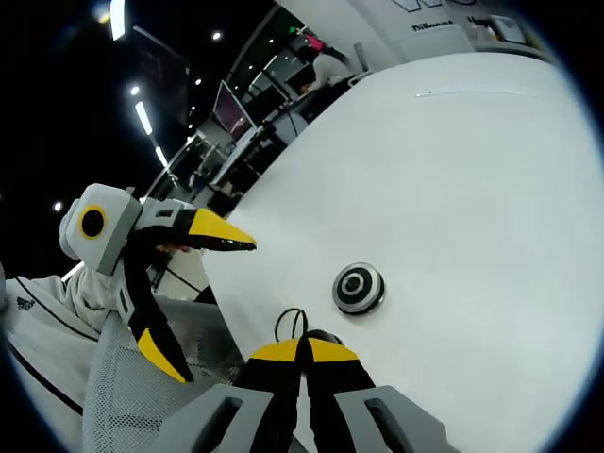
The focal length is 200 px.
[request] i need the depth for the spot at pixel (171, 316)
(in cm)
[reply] 25.9 centimeters.
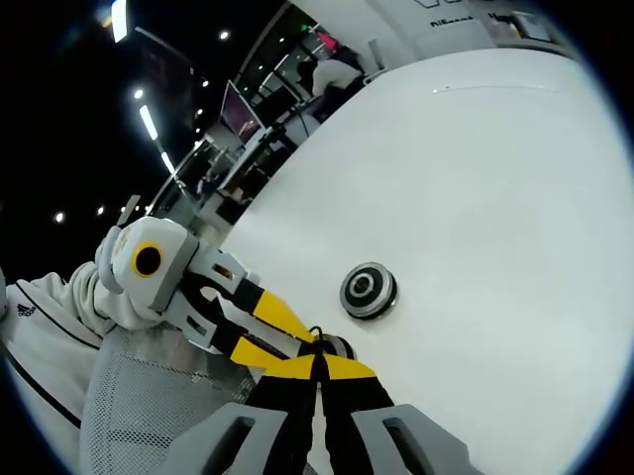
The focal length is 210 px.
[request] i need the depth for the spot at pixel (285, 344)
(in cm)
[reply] 18.7 centimeters.
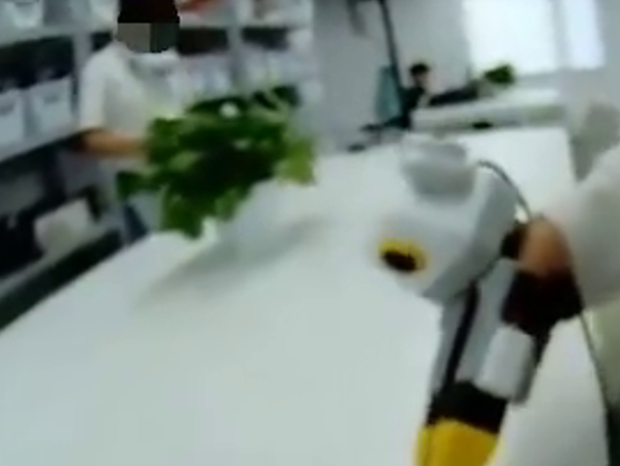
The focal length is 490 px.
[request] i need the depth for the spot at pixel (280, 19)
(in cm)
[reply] 416.5 centimeters.
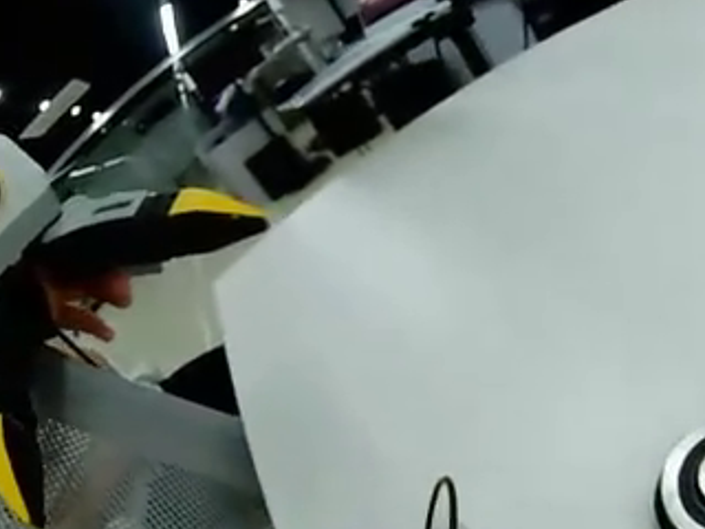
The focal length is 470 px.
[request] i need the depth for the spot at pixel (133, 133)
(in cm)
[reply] 478.4 centimeters.
